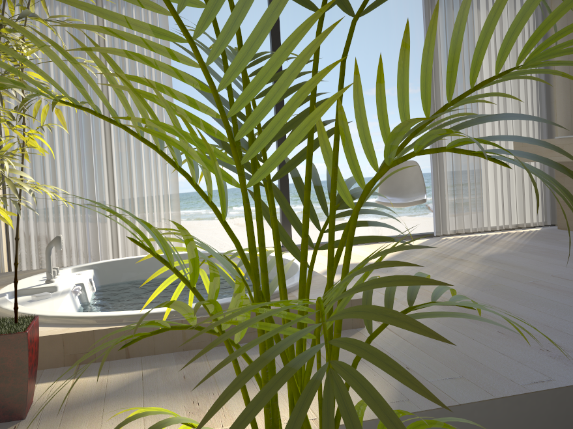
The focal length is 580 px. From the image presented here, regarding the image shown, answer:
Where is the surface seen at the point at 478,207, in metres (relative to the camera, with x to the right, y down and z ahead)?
(1.63, -0.06, 4.95)

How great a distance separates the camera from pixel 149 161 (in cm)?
419

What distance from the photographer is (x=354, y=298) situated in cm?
246

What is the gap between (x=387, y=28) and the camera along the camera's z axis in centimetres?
1474

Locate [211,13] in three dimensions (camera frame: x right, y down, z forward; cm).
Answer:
(-8, -21, 58)

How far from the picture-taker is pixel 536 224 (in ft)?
16.7

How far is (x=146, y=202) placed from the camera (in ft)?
13.9

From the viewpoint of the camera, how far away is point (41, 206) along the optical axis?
160 inches

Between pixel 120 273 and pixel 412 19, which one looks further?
pixel 412 19

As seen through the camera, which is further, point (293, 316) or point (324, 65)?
point (324, 65)

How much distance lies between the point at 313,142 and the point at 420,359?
138 centimetres

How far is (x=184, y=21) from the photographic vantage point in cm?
1422

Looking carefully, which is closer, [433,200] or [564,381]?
[564,381]

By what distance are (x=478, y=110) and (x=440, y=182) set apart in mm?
706

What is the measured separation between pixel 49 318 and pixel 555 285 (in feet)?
8.01

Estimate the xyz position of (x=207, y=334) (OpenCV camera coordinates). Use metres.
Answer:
(-0.31, 0.47, 2.30)

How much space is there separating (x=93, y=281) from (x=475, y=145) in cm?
327

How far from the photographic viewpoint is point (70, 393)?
1.91m

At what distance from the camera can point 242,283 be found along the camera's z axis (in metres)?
0.65

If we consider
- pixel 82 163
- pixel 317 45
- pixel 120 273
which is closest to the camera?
pixel 317 45

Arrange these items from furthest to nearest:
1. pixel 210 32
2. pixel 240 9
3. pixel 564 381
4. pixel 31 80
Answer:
1. pixel 210 32
2. pixel 564 381
3. pixel 31 80
4. pixel 240 9

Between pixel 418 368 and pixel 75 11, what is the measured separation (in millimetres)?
3451

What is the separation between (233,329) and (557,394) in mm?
1527
